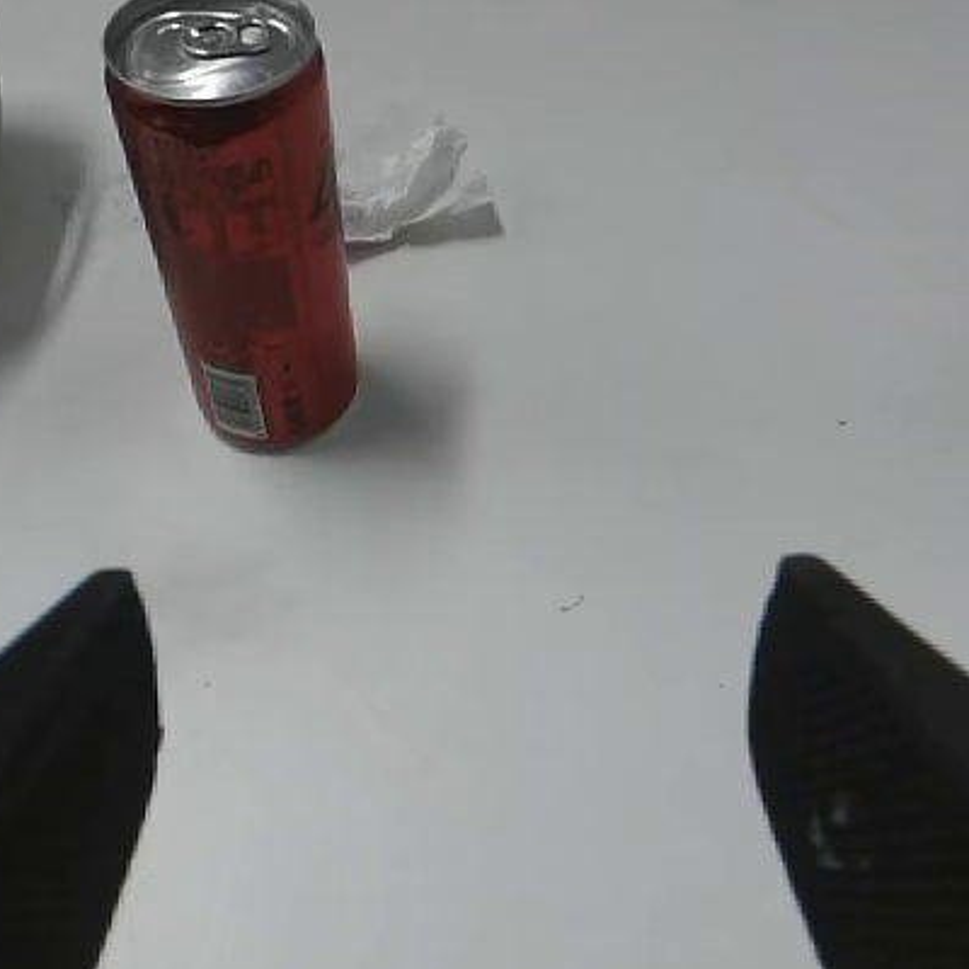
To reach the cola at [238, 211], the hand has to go left.
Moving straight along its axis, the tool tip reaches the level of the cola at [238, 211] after 209 mm.
